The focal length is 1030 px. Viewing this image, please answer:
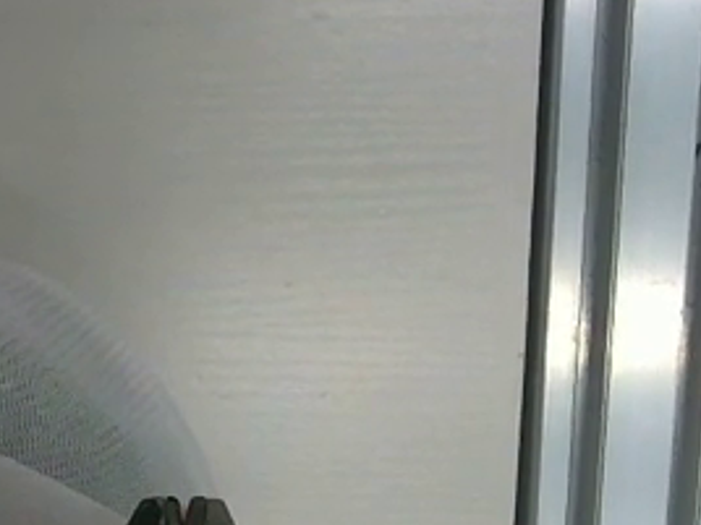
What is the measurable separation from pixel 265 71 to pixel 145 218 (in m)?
0.048

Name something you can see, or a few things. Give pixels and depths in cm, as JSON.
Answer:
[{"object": "aluminium rail", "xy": [686, 291], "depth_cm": 30.1}]

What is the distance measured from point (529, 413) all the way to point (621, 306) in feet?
0.125

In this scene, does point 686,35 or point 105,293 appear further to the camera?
point 686,35

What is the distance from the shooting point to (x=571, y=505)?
0.297 m

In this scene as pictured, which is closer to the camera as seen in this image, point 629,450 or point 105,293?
point 105,293

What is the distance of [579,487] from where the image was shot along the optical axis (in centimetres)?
29.7

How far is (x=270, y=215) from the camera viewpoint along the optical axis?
27.2 centimetres

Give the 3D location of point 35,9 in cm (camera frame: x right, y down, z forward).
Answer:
(-7.9, -6.3, 25.5)

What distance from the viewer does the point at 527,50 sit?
28.6 centimetres

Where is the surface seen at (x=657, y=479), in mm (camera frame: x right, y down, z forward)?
(86, 62, 302)

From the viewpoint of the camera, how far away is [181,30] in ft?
0.866

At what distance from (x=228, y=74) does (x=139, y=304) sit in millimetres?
63

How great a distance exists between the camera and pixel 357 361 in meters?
0.280

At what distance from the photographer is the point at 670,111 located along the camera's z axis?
29.7 cm

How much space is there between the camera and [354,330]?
279 millimetres

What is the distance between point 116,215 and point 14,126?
34 millimetres

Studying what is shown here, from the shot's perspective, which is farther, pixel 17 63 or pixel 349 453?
pixel 349 453
